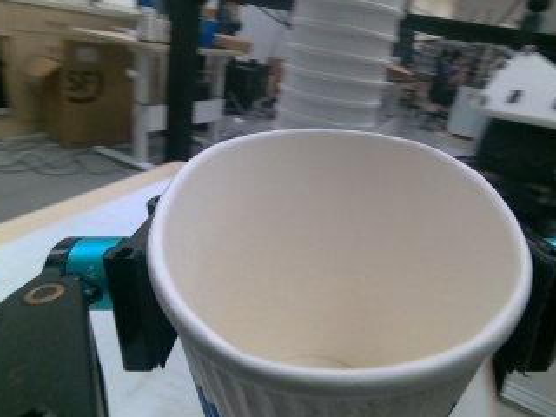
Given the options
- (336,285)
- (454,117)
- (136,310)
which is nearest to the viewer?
(136,310)

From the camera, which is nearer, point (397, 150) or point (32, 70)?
point (397, 150)

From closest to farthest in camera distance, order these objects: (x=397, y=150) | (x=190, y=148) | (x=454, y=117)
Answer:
(x=397, y=150)
(x=190, y=148)
(x=454, y=117)

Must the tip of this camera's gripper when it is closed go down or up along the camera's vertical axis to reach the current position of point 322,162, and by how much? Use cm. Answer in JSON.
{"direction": "up", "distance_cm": 2.0}

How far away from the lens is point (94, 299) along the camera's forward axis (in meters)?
0.077

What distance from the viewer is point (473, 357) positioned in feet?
0.178

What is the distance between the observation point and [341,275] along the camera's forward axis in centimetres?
12.8

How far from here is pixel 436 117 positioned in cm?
524.0

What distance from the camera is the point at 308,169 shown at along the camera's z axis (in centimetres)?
11.7

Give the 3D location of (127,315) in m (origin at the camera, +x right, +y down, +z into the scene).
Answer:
(-0.030, 0.022, 0.077)

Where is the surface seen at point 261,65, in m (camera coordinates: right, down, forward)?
(-0.202, -1.779, 4.664)

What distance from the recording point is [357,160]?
4.53 inches

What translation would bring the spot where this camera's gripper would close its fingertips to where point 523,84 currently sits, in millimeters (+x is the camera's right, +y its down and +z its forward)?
(122, -75, 91)

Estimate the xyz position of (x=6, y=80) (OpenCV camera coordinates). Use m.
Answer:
(-1.636, -0.770, 2.286)

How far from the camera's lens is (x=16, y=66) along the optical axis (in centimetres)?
230.3

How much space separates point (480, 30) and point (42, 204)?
181.7 centimetres

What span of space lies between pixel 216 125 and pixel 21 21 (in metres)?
1.345

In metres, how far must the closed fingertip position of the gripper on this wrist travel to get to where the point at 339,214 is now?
0.013

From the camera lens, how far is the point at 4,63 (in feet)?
7.384

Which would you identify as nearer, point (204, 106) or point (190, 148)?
point (190, 148)

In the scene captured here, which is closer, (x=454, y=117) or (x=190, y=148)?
(x=190, y=148)

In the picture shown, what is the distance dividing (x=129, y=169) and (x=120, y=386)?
7.048 ft

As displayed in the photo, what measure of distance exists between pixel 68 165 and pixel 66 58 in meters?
0.629

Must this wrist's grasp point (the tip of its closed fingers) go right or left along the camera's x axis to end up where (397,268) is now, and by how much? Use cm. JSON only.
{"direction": "right", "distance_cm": 2.1}

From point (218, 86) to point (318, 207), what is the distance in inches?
113.18

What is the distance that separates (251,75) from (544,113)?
14.059 feet

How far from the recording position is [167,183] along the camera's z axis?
0.641 meters
